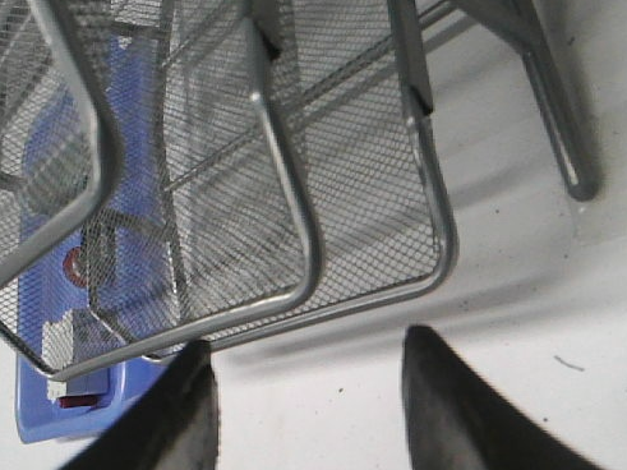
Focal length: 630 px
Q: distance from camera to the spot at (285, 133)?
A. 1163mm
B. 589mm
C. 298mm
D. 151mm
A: D.
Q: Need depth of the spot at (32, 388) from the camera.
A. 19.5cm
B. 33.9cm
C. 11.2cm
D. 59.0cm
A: D.
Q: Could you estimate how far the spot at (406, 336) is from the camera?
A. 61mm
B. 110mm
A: B.
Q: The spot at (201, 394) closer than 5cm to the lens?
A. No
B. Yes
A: A.
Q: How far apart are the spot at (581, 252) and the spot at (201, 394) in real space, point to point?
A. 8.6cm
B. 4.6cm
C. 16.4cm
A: C.
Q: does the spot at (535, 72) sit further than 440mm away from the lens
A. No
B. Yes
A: A.
